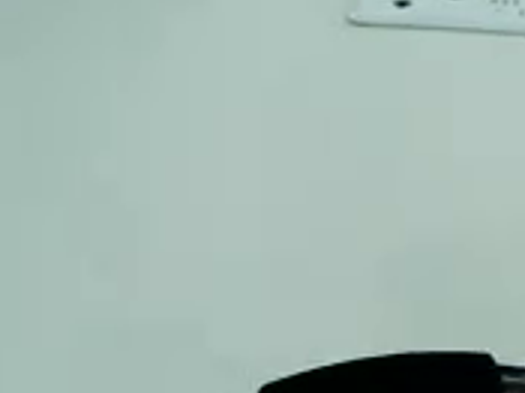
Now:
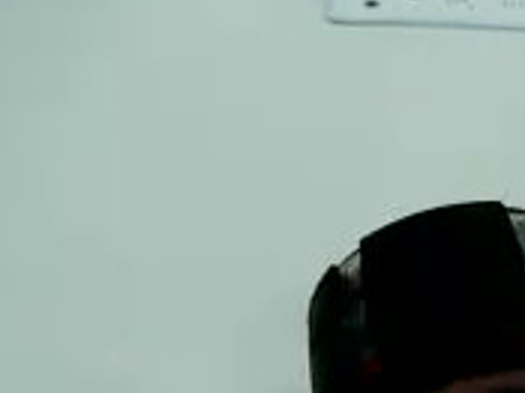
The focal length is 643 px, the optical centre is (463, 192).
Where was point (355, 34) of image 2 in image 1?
[381, 36]
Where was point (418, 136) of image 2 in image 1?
[435, 166]
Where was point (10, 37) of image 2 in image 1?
[8, 32]
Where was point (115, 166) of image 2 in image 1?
[79, 186]
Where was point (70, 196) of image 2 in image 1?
[26, 219]
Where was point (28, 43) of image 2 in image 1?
[24, 39]
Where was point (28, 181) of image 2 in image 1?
out of view
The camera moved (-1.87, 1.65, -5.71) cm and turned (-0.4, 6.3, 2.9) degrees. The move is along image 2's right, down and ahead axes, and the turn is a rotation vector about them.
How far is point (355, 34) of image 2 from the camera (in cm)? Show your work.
In image 1: (381, 36)
Lens distortion: small
Corrected for the turn = (381, 36) rotated by (0.4, -6.3, -2.9) degrees = (299, 34)
Parallax in x = 299 - 355 = -56 px
Pixels from centre = 299 - 463 = -164 px
Depth = (focal length * move right - pixels from centre * move ahead) / parallax = (643 * (-1.87) - (-164) * (-5.71)) / (-56) = (-1202.41 - 936.44) / (-56) = -2138.85 / (-56) = 38.2 cm
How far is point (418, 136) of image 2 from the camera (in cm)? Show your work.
In image 1: (435, 166)
Lens distortion: small
Corrected for the turn = (435, 166) rotated by (0.4, -6.3, -2.9) degrees = (362, 164)
Parallax in x = 362 - 418 = -56 px
Pixels from centre = 362 - 463 = -101 px
Depth = (focal length * move right - pixels from centre * move ahead) / parallax = (643 * (-1.87) - (-101) * (-5.71)) / (-56) = (-1202.41 - 576.71) / (-56) = -1779.12 / (-56) = 31.8 cm
